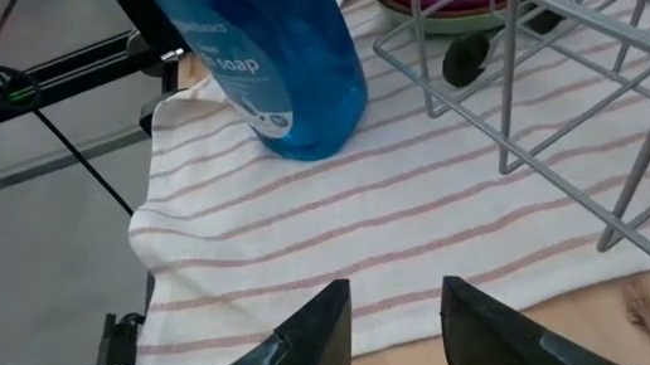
Tell me the sideways offset of the bottle @ (275, 45) relative to the end effector. I need it in cm. Answer: 6.8 to the left
How far must you still advance to be level with the bottle @ (275, 45)? I need it in cm. Answer: 18.9
